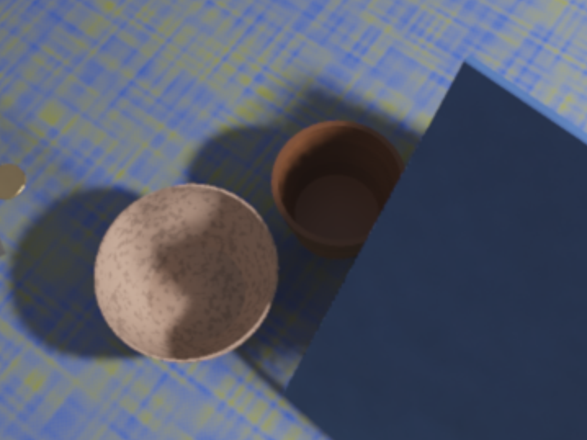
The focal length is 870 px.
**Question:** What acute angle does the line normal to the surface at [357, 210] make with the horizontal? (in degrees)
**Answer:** Approx. 90°

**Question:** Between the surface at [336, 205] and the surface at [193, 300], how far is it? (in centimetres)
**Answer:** Approx. 9 cm

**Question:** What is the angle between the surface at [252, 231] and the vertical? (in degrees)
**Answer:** Approx. 19°

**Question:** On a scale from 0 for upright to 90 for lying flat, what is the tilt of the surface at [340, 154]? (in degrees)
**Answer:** Approx. 10°

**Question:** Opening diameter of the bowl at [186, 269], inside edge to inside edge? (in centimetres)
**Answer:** Approx. 8 cm

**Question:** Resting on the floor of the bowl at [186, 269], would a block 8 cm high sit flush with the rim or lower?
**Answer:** Nope

